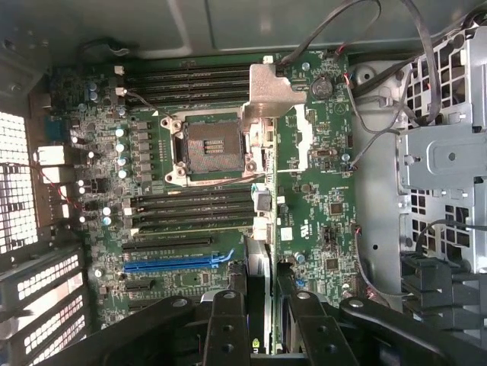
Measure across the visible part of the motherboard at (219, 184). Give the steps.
True size ≈ 29.5 cm
Endpoints: (59, 199), (352, 172)
Apparent size = √((352 - 59)² + (199 - 172)²) = 294 px
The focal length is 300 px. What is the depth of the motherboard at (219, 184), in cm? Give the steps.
Distance = focal length × true size / apparent size = 300 × 29.5 / 294 = 30.1 cm
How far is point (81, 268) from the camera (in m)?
0.302
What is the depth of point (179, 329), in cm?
9.5
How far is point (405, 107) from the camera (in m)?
0.310
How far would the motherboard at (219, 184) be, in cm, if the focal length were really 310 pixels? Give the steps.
Distance = focal length × true size / apparent size = 310 × 29.5 / 294 = 31.1 cm
